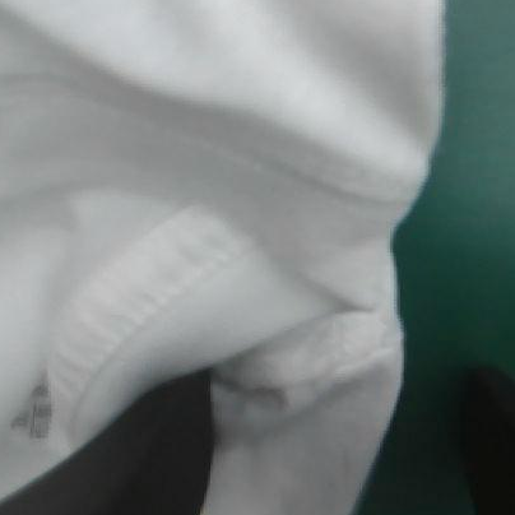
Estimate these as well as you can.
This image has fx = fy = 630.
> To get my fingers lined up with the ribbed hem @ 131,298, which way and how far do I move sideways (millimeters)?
35 millimeters to the left.
